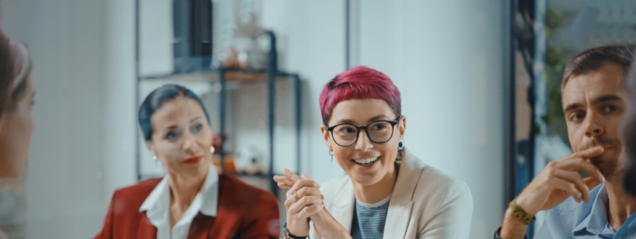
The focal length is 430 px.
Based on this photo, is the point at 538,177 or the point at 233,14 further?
the point at 233,14

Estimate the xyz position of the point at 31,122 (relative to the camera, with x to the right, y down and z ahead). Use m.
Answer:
(-0.76, 0.01, 1.14)

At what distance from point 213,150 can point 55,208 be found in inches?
17.7

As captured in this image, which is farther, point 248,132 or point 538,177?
point 248,132

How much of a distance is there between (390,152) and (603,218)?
1.51ft

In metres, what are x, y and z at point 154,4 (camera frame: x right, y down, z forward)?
(-0.45, -0.32, 1.19)

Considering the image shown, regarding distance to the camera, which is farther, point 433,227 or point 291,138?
point 291,138

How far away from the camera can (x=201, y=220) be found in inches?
44.9

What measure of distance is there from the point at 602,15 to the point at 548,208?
0.42 m

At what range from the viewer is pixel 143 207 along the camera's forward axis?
3.78 ft

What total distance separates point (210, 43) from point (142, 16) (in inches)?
7.9

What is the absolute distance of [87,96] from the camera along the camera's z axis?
1.17 metres

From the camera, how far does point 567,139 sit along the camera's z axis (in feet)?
2.99

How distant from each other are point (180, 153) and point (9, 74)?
1.64 feet

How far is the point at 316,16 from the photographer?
1249 mm

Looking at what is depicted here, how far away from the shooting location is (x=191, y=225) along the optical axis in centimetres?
114

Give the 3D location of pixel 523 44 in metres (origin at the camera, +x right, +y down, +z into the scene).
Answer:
(0.48, -0.18, 1.00)

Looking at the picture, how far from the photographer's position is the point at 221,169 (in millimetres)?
1169

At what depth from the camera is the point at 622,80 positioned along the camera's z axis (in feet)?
2.76

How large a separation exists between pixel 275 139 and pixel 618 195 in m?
0.82

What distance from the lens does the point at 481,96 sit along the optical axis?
1.06m
